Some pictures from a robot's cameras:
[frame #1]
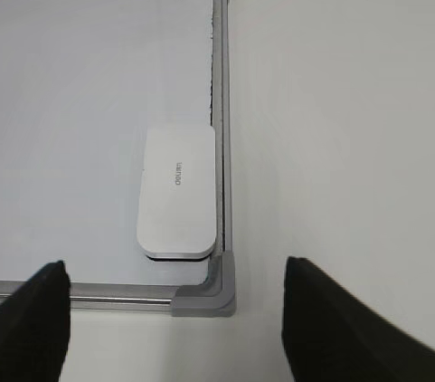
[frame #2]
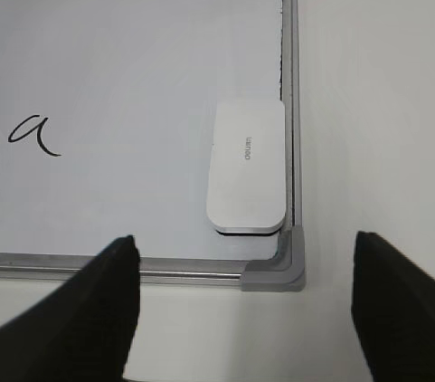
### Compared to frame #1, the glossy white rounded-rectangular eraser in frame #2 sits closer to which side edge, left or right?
Right.

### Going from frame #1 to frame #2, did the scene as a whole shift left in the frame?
No.

